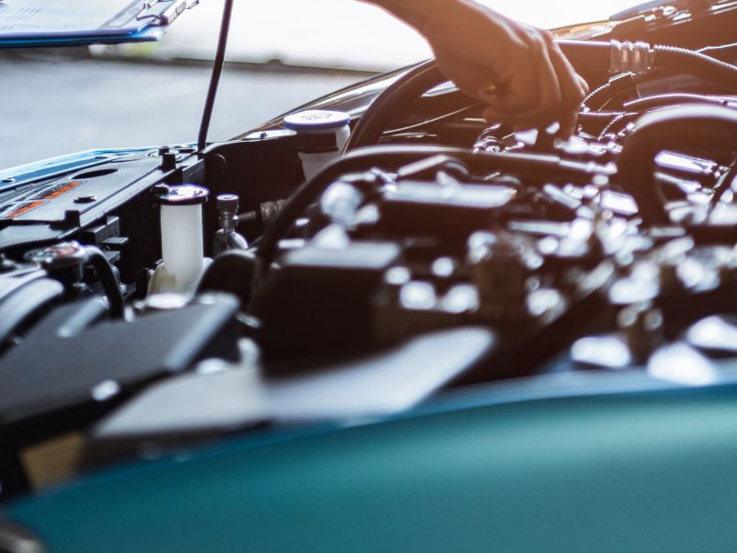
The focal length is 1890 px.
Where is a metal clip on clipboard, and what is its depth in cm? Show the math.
Location: (164, 9)
Edges: (134, 20), (196, 0)
Size in the image = sqrt((196 - 134)**2 + (20 - 0)**2) = 65 px
True size ~ 4.6 cm
Distance from the camera = focal length * true size / size in the image = 1890 * 4.6 / 65 = 133.8 cm
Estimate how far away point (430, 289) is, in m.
1.135
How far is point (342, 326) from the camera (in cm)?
110.7
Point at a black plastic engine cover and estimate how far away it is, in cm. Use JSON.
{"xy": [74, 379], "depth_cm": 111.0}
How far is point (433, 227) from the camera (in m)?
1.204
